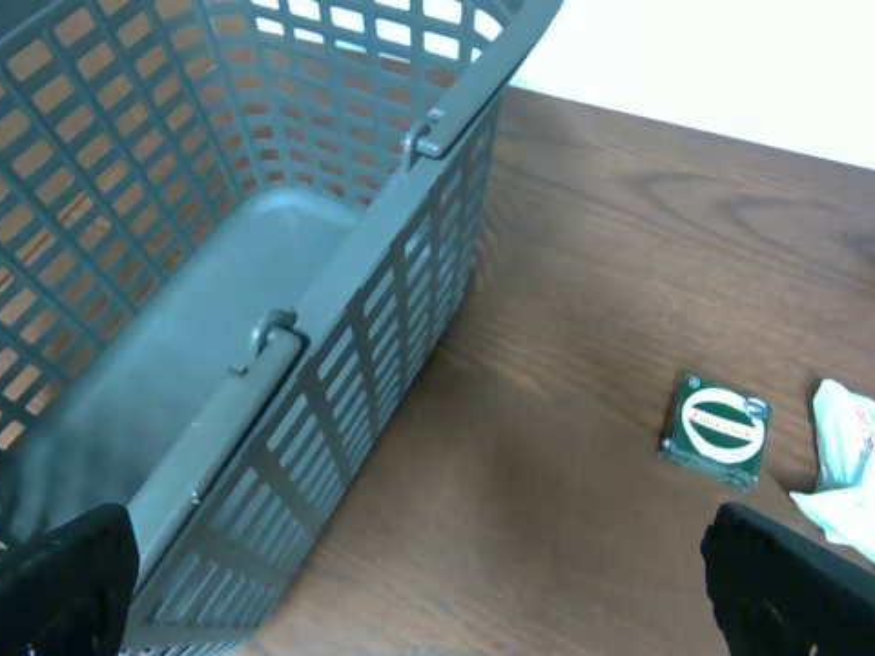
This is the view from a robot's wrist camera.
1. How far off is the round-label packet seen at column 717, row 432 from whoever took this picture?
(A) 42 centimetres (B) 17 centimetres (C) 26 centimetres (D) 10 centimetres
(A)
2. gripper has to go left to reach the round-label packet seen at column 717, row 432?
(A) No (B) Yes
(A)
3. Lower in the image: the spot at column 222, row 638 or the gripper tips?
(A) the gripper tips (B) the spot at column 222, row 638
(B)
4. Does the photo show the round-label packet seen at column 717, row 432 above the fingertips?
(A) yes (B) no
(A)
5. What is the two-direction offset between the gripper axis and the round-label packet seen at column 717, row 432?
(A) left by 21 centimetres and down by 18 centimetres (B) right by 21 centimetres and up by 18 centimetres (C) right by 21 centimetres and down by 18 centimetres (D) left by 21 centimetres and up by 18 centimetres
(C)
